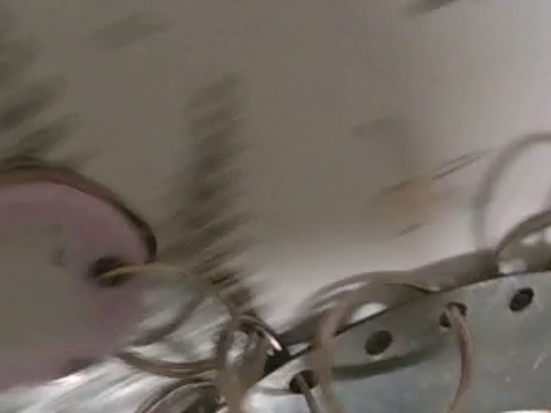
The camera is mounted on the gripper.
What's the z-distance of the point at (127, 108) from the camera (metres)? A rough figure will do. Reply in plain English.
About 0.07 m.
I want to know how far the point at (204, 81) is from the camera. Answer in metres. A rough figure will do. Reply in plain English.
Approximately 0.07 m.
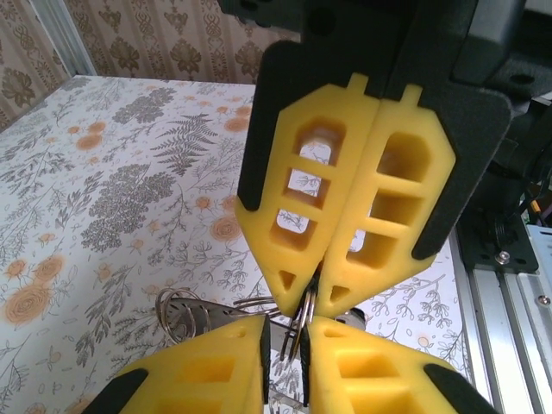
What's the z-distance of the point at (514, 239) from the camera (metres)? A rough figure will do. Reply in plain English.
About 0.36 m.
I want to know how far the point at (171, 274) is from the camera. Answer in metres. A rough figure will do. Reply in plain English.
Approximately 0.36 m.
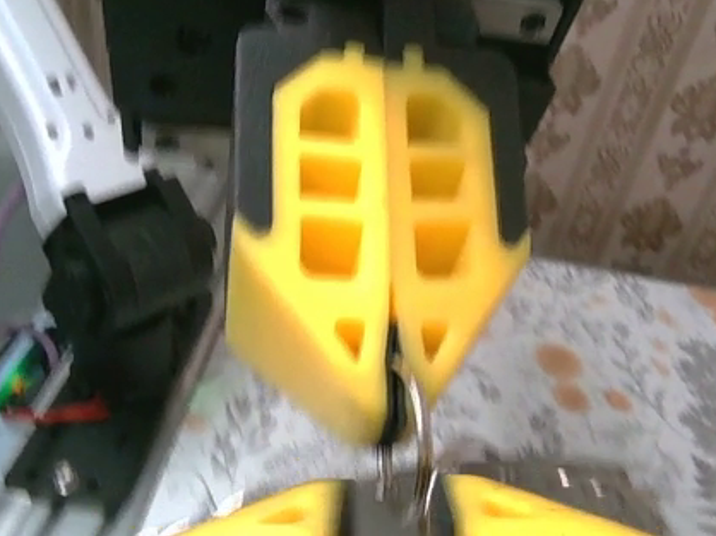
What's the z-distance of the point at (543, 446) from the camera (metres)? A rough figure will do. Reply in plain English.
About 0.47 m.
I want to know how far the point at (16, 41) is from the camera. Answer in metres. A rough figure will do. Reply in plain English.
Approximately 0.36 m.
